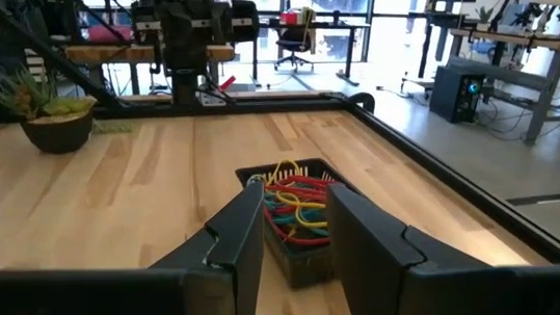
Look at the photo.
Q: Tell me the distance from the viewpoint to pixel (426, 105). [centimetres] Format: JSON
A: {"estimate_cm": 384.8}
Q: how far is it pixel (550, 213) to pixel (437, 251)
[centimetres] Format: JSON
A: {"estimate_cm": 246.2}
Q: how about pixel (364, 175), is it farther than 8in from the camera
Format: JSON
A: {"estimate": true}
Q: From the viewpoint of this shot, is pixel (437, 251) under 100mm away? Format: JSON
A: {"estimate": true}
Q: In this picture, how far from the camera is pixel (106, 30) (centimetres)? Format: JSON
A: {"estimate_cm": 183.0}
